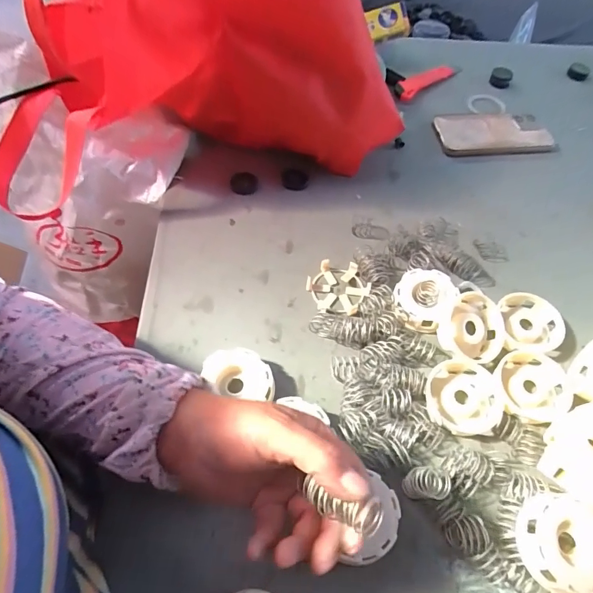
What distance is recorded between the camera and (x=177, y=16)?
37.9 centimetres

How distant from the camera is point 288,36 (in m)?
0.41

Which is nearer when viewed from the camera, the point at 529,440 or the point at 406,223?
the point at 529,440

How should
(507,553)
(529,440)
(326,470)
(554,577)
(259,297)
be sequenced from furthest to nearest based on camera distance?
1. (259,297)
2. (529,440)
3. (507,553)
4. (554,577)
5. (326,470)

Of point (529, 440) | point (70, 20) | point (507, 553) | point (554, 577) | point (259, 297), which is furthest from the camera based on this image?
point (70, 20)

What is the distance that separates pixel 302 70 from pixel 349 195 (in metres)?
0.15

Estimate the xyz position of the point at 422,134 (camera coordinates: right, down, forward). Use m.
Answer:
(0.185, -0.236, 0.601)

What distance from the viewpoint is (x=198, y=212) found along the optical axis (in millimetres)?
499

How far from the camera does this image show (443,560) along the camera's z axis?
295 mm

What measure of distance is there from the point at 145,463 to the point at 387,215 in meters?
0.38

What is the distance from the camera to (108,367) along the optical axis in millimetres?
296

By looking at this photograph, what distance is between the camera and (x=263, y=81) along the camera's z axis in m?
0.45

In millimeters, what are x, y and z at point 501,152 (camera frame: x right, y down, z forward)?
(291, -203, 572)

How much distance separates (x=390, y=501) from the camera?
30.0 centimetres

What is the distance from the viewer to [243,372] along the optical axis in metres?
0.37

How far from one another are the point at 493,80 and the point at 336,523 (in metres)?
0.71

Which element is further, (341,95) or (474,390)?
(341,95)

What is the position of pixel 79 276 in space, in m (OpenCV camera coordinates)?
(-0.315, -0.027, 0.624)

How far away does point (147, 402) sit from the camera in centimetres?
26.5

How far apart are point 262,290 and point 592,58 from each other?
0.75 meters

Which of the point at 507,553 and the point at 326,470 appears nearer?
the point at 326,470

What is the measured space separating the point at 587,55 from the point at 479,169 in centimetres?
41.6

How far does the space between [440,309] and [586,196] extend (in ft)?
1.05
